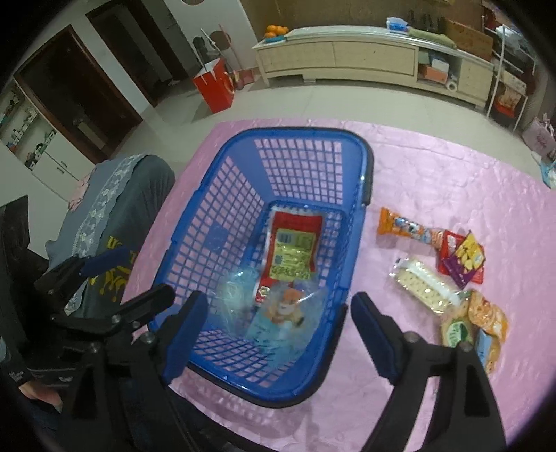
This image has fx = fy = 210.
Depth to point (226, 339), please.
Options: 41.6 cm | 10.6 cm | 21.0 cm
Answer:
21.0 cm
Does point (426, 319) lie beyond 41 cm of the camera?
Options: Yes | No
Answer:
No
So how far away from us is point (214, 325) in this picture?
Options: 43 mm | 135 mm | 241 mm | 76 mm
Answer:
241 mm
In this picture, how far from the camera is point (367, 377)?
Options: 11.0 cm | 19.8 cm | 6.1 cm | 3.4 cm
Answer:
19.8 cm
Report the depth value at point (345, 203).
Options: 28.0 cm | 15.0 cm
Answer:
28.0 cm
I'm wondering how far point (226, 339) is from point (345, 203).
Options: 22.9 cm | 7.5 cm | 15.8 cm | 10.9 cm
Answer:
22.9 cm
